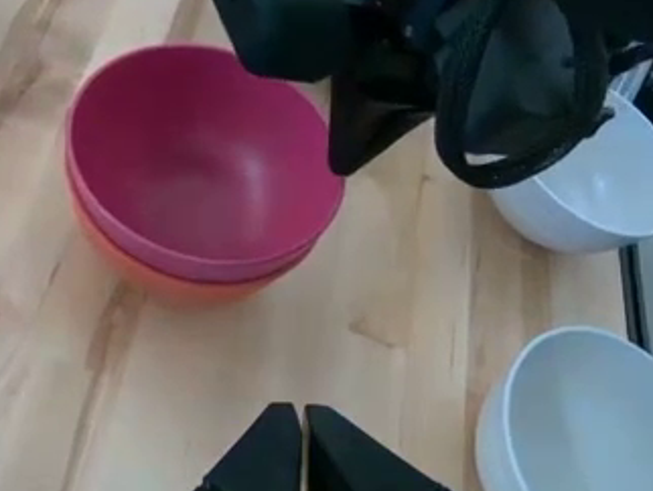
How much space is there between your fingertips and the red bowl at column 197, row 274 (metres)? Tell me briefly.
Approximately 0.224 m.
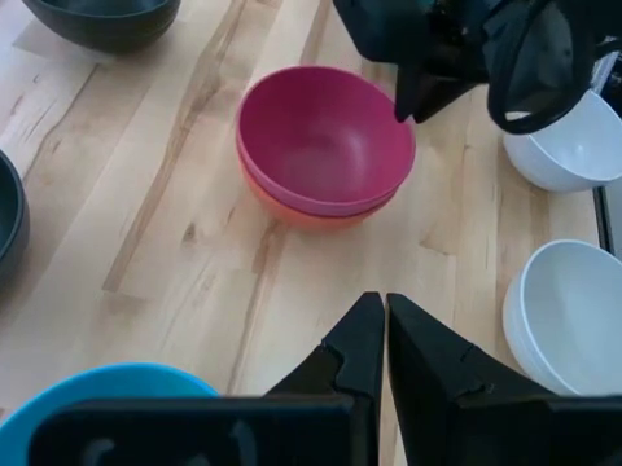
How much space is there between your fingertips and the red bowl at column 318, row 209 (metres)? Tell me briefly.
Approximately 0.220 m.
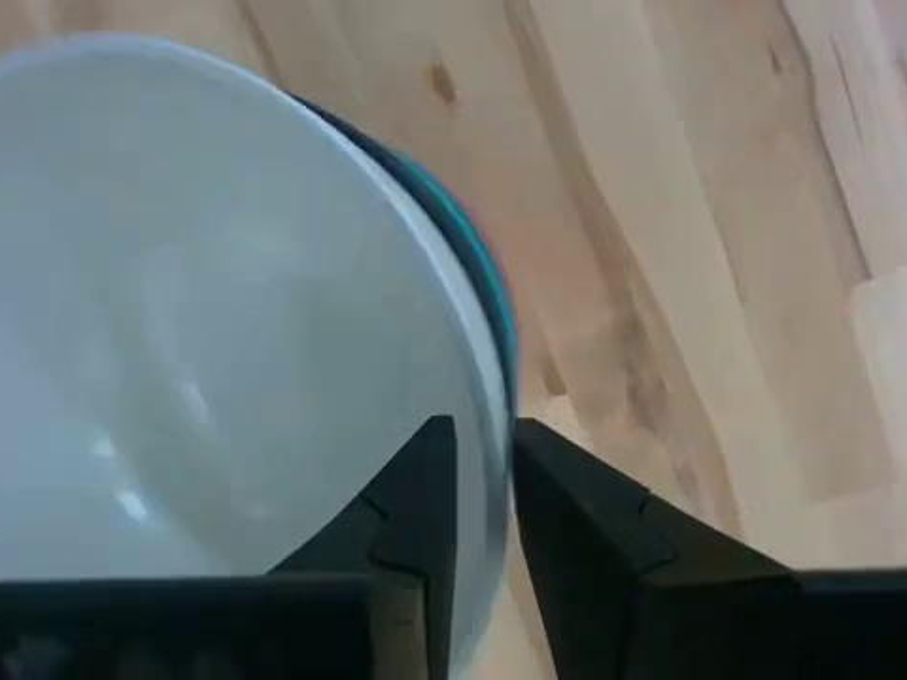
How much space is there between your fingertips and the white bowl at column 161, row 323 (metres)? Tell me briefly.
Approximately 0.091 m.
